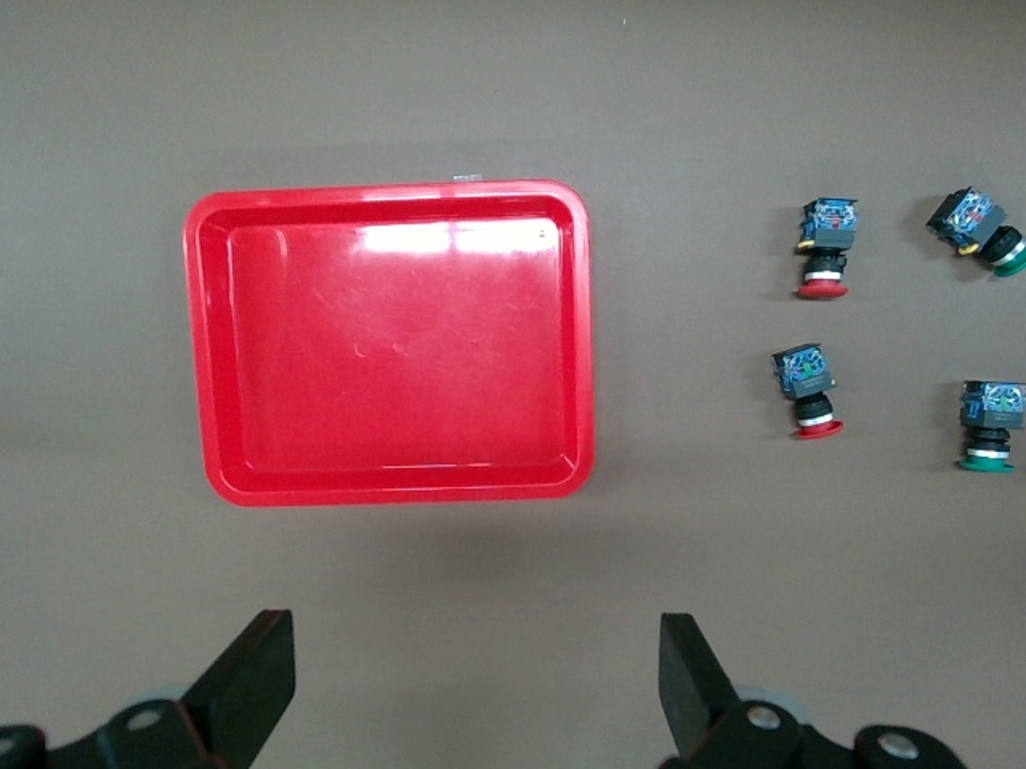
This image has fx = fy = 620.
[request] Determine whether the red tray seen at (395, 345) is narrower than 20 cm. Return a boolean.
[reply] false
